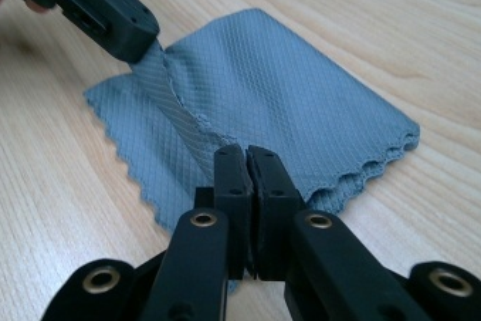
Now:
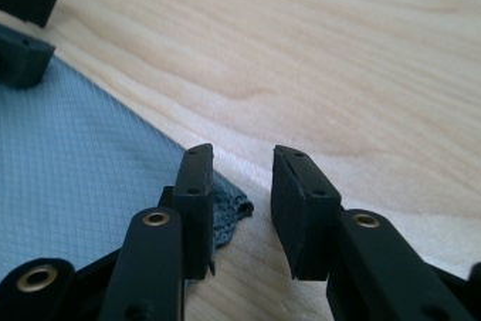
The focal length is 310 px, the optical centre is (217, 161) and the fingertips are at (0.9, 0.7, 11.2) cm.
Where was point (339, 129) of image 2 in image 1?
out of view
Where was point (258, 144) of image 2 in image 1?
[417, 110]
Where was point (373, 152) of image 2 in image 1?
out of view
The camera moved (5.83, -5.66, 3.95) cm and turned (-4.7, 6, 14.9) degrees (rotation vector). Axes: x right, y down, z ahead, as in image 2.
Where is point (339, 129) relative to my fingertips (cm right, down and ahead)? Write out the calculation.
In image 1: out of view, so can't triangulate
Depth by eye ≈ 12.6 cm
Right of the camera = (x - centre x) * depth / focal length = (339 - 217) * 12.6 / 310 = 5.0 cm
Down from the camera = (y - centre y) * depth / focal length = (129 - 161) * 12.6 / 310 = -1.3 cm
From the fingertips = (right, down, depth) - fingertips = (5.0, -1.3, 12.6) - (0.9, 0.7, 11.2) = (4.1, -2.0, 1.4) cm
Between the fingers? no
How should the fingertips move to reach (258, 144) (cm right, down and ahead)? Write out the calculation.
In image 1: (417, 110)
Lens distortion: small
Corrected for the turn = (417, 110) rotated by (4.7, -6, -14.9) degrees = (356, 43)
Parallax in y = 43 - 144 = -101 px
Pixels from centre = 43 - 161 = -118 px
Depth = (focal length * move down - pixels from centre * move ahead) / parallax = (310 * (-5.66) - (-118) * 3.95) / (-101) = (-1754.6 - (-466.1)) / (-101) = -1288.5 / (-101) = 12.8 cm
Right of the camera = (x - centre x) * depth / focal length = (258 - 217) * 12.8 / 310 = 1.7 cm
Down from the camera = (y - centre y) * depth / focal length = (144 - 161) * 12.8 / 310 = -0.7 cm
From the fingertips = (right, down, depth) - fingertips = (1.7, -0.7, 12.8) - (0.9, 0.7, 11.2) = (0.8, -1.4, 1.6) cm
Between the fingers? no
